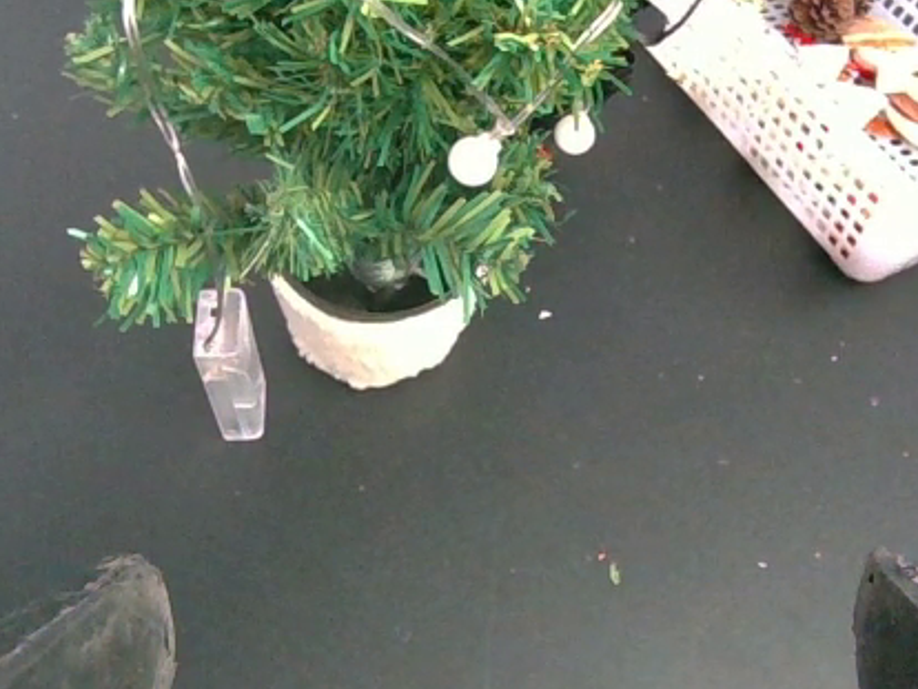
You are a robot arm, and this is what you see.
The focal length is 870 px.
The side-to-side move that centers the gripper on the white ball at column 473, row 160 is 1.6 cm left.
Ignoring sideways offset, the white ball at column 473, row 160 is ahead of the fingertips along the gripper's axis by 19.2 cm.
